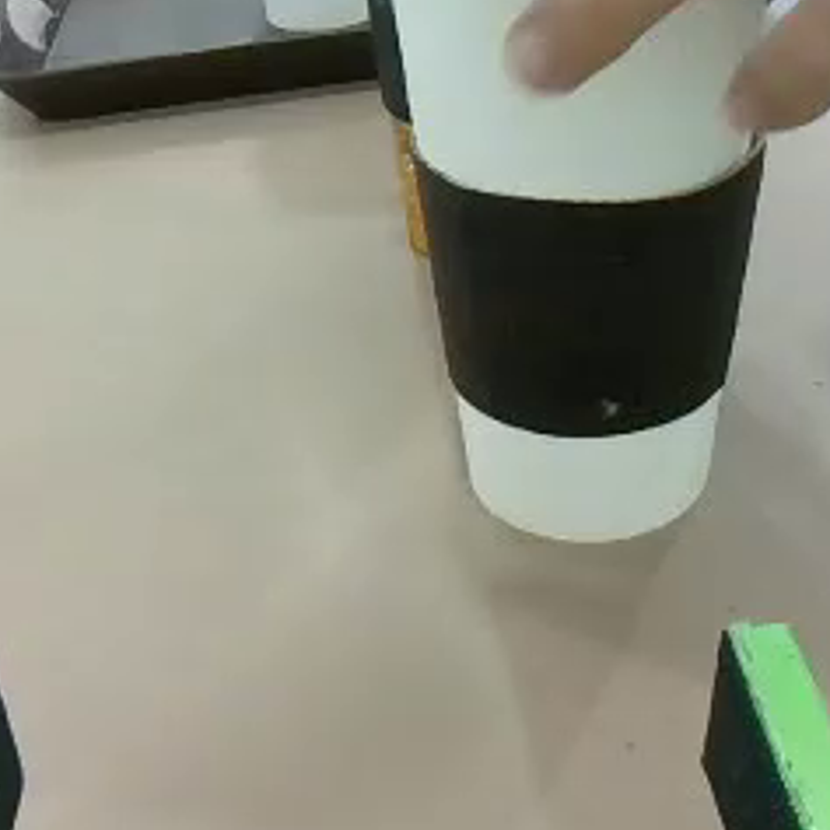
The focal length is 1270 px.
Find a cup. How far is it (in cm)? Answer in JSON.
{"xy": [586, 211], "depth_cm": 24.5}
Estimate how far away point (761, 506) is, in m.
0.301
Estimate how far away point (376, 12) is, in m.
0.382
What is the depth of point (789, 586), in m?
0.276
